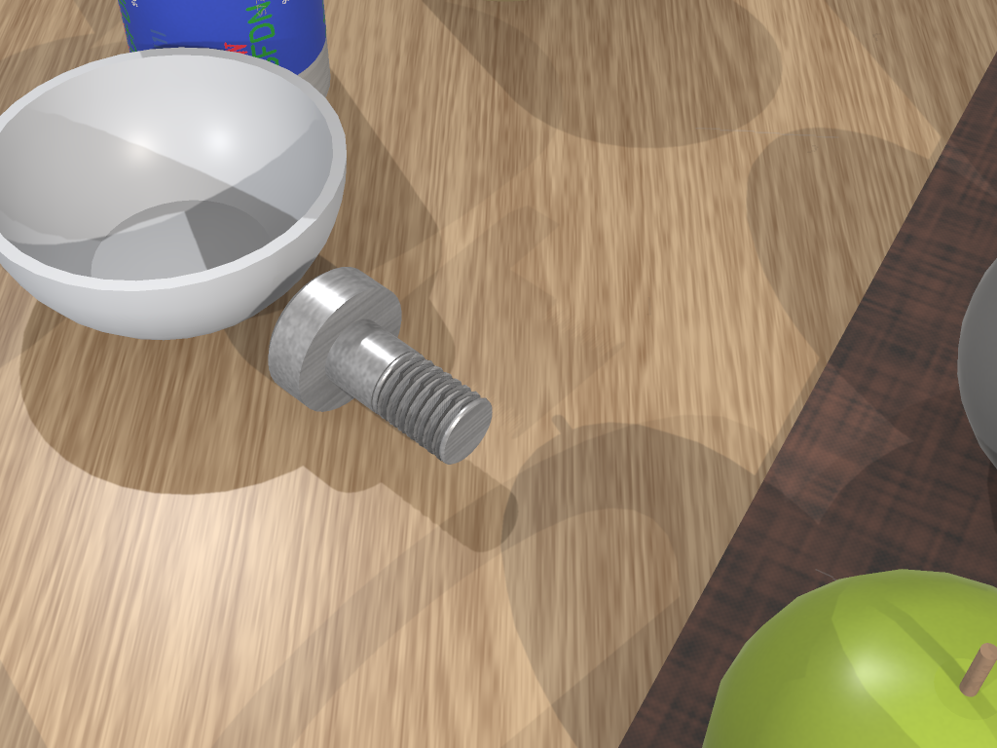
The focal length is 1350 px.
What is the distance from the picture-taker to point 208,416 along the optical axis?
0.294 m

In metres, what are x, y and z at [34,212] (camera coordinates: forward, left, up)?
(0.312, 0.107, 0.037)

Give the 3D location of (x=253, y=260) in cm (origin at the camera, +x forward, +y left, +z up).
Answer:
(27.6, 5.0, 2.3)

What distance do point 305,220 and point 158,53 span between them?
7.1 centimetres

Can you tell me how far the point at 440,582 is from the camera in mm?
267

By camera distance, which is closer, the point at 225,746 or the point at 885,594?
the point at 885,594

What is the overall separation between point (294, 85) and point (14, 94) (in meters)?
0.100

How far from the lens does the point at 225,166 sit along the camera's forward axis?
1.094 feet

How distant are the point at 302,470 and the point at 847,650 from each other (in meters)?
0.131

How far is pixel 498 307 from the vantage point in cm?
31.7

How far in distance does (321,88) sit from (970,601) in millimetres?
231

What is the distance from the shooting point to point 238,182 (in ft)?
1.092

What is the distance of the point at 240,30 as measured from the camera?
1.084 feet

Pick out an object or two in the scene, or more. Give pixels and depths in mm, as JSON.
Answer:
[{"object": "bowl", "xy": [167, 190], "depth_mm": 333}]

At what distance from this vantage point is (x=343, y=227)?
1.097 feet

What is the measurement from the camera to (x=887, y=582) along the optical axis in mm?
204

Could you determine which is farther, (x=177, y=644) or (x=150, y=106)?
(x=150, y=106)

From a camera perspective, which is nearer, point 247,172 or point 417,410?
point 417,410
